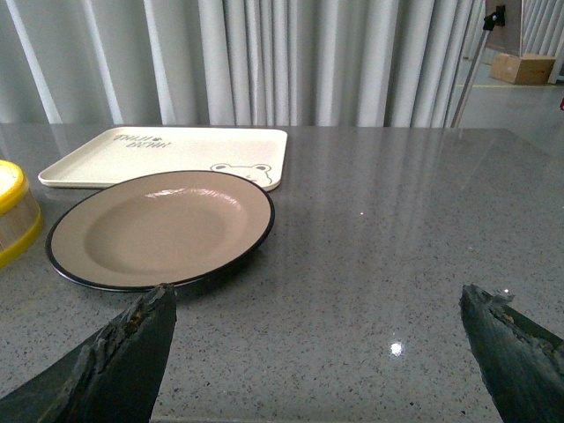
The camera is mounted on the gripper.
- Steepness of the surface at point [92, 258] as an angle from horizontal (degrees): 34
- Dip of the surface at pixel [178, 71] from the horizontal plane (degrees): 89
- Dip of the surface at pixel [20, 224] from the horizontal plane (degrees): 90
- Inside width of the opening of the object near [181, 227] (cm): 20.1
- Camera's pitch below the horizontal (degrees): 30
